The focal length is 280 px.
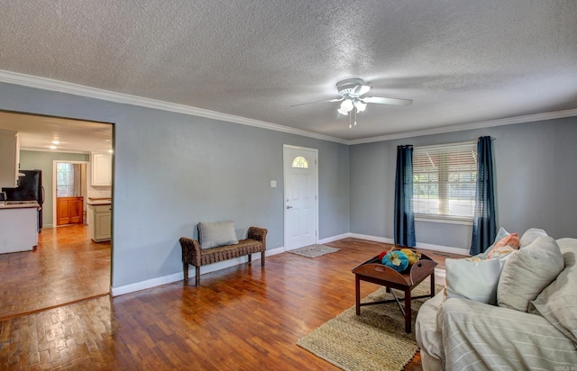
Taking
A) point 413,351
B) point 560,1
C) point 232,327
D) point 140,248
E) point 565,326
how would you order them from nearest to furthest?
point 565,326, point 560,1, point 413,351, point 232,327, point 140,248

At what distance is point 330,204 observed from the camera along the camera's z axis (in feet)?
20.5

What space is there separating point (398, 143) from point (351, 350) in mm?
4643

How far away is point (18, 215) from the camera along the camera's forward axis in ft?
17.3

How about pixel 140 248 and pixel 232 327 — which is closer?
pixel 232 327

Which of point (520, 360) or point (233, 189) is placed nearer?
point (520, 360)

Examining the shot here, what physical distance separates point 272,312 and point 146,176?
227 cm

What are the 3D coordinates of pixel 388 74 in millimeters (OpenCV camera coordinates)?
(964, -1077, 2678)

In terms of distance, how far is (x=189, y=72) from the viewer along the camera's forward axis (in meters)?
2.63

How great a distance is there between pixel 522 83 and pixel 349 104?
72.2 inches

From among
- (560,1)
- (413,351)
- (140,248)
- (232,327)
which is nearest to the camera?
(560,1)

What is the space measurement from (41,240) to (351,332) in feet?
24.0

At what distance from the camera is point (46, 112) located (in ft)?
9.35

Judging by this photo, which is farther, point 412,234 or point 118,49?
point 412,234

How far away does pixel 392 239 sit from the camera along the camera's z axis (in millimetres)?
5961

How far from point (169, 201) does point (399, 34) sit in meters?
3.24

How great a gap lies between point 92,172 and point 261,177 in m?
6.01

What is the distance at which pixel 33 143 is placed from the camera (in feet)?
21.9

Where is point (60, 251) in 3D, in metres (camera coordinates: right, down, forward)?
(-4.40, 1.28, 5.36)

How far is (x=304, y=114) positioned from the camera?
4.22 meters

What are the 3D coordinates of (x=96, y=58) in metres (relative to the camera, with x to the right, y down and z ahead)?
(-1.62, -1.07, 2.33)

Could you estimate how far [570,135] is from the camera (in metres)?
4.04

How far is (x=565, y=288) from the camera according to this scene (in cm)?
139
